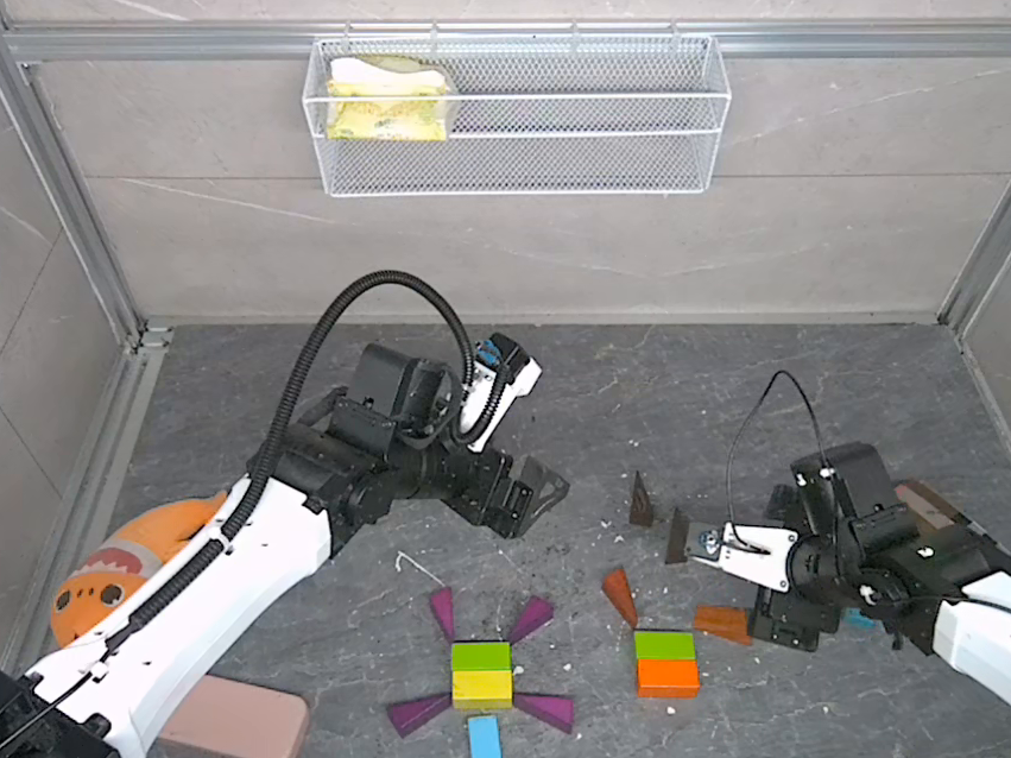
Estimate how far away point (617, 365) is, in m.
1.184
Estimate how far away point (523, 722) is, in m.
0.874
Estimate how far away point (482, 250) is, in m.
1.179
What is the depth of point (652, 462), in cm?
108.2
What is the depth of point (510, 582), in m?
0.975
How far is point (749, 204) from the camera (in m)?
1.120
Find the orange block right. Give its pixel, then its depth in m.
(674, 680), 0.877 m
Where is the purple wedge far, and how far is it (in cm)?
(537, 612), 93.2 cm
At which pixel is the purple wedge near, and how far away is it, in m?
(406, 714), 0.860 m
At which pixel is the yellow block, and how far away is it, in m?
(469, 690), 0.864 m
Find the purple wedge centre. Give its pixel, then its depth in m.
(557, 712), 0.859 m
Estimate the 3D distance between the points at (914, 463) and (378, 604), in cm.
68.0
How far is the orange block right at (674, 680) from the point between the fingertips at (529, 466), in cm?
28.2
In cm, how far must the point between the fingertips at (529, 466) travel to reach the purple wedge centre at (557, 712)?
26.0
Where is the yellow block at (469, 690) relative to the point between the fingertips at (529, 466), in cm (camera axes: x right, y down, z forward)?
-5.7, 23.0, 7.3
